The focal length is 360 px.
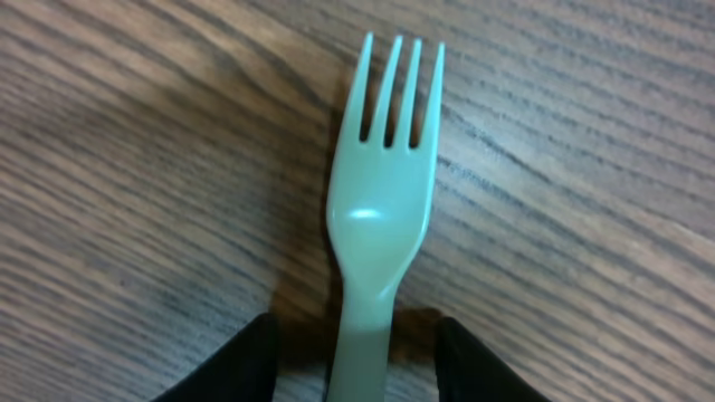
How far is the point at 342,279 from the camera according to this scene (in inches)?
3.62

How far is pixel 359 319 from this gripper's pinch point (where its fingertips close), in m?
0.007

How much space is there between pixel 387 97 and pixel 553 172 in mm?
48

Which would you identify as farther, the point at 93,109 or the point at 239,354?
the point at 93,109

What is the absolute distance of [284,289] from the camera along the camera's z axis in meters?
0.096

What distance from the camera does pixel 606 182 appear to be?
0.312 ft

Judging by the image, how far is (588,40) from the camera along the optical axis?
92 mm

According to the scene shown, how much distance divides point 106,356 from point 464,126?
0.113 metres

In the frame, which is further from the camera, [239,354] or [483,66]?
[483,66]

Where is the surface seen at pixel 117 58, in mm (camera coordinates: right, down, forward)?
(-61, -36, 90)

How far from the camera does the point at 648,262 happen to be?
97mm

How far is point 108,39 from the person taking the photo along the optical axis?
0.294ft

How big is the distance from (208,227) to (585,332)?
106 millimetres

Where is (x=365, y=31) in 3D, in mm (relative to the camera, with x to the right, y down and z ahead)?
(2, -43, 91)

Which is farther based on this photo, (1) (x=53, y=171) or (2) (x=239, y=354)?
(1) (x=53, y=171)

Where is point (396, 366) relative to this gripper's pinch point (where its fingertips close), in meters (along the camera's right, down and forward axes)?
(0.011, 0.011, 0.003)

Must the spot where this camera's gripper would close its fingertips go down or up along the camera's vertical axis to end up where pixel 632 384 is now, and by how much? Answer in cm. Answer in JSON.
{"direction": "down", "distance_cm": 1.7}

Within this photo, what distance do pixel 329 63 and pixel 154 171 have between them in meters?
0.053

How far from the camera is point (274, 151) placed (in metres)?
0.093

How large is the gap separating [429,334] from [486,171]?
4.6cm

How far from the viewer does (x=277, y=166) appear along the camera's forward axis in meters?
0.093

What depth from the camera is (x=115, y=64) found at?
0.090 metres

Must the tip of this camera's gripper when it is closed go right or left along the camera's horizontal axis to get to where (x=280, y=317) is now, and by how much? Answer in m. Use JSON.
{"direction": "left", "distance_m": 0.020}

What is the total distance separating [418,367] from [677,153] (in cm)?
9.0

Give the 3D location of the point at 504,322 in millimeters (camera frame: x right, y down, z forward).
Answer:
(39, 33, 98)
